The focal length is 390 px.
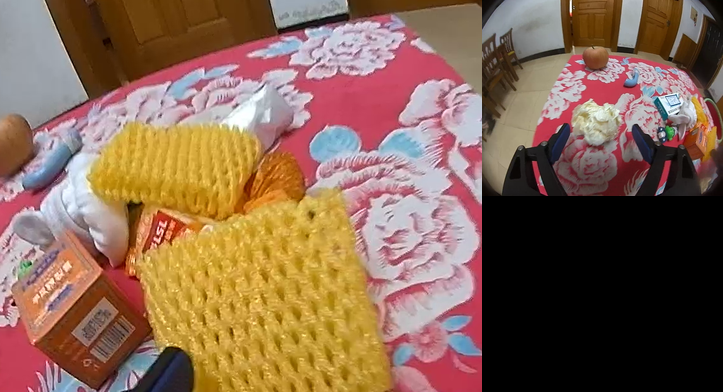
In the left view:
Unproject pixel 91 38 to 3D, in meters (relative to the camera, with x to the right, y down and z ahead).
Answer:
(-0.809, -0.802, 1.799)

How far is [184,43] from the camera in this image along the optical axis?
200.7 cm

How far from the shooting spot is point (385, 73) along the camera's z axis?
0.941 feet

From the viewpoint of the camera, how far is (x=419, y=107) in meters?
0.239

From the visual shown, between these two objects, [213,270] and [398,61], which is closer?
[213,270]

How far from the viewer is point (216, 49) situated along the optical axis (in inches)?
79.28

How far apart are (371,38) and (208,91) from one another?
164 millimetres

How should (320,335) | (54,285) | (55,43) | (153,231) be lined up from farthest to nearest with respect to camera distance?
(55,43)
(153,231)
(54,285)
(320,335)

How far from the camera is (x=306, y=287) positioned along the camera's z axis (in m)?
0.126

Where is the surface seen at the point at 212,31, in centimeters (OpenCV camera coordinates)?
(-19.2, -86.7, 194.7)

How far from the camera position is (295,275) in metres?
0.129

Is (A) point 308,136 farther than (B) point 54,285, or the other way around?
(A) point 308,136

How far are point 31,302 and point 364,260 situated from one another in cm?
15.3

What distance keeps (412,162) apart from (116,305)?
6.63 inches

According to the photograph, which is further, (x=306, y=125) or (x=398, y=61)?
(x=398, y=61)

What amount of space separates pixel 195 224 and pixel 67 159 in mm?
241

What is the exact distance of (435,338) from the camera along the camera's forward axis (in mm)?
126

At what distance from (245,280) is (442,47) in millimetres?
1731

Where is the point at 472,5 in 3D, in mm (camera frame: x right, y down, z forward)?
(1267, -1191, 1817)

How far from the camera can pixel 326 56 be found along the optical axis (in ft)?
1.116

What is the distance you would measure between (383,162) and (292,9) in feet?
5.666

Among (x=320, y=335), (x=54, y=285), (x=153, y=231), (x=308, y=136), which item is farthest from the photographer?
(x=308, y=136)

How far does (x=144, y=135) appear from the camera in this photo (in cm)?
21.3
